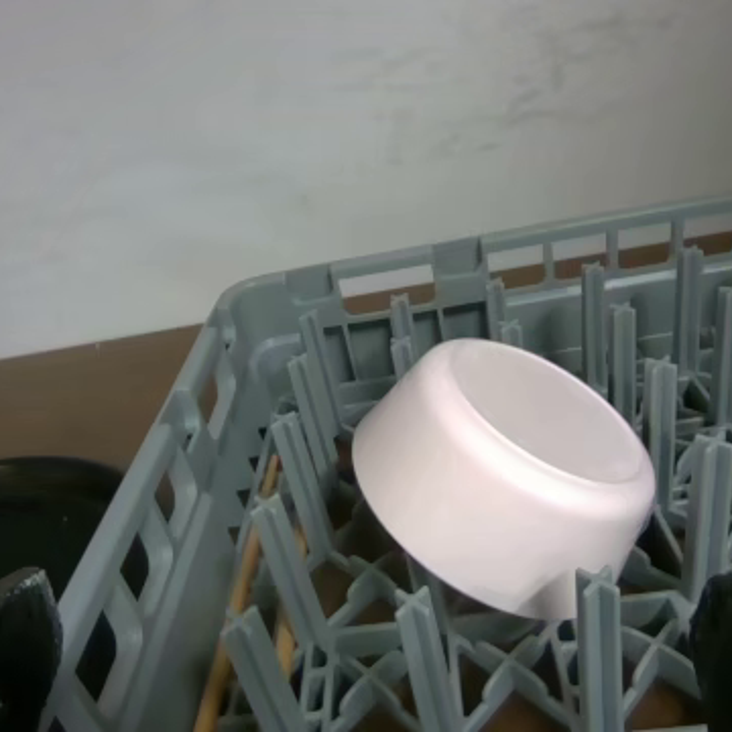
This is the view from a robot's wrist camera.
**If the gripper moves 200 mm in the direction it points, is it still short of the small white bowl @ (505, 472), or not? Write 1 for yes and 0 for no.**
0

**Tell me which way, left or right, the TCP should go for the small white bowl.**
The answer is right.

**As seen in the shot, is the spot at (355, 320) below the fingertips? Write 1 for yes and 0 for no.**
0.

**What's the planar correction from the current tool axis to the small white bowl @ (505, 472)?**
You'd move 44 mm to the right and 50 mm down.

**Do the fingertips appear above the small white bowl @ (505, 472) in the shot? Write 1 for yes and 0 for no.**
0.

